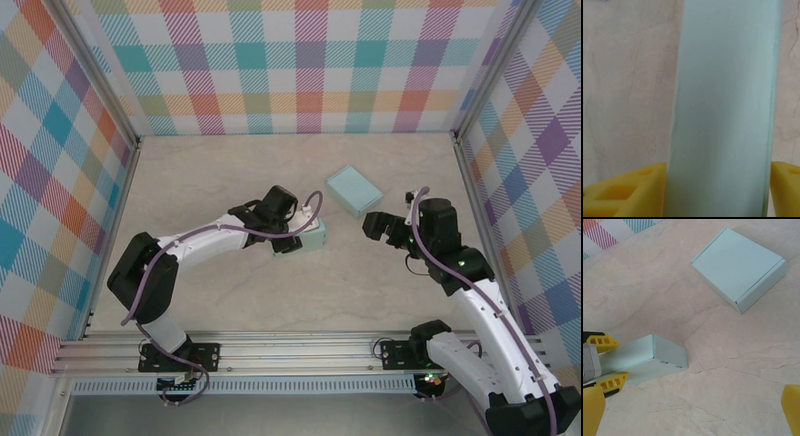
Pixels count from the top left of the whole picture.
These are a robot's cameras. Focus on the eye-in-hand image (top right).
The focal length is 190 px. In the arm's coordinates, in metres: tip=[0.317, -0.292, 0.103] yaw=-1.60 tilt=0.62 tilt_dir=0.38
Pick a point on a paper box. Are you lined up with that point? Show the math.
Paper box: pixel (722, 104)
Where the gripper would land if lowered straight down: (719, 172)
Error right in the image: about 0.007 m
Error up in the image: about 0.031 m
Image right, in the arm's axes = (cos(yaw), sin(yaw)) = (cos(-1.60), sin(-1.60)) = (-0.029, -1.000)
Image up, in the arm's axes = (-sin(yaw), cos(yaw)) = (1.000, -0.029)
Move = error right * image right + error up * image up = 0.007 * (-0.029, -1.000) + 0.031 * (1.000, -0.029) = (0.031, -0.008) m
Goal = tip + move = (0.317, -0.292) + (0.031, -0.008) = (0.348, -0.300) m
Distance to move = sqrt(0.031^2 + (-0.008)^2) = 0.032 m
Lined up (within 0.02 m)? 0.032 >= 0.02, so no
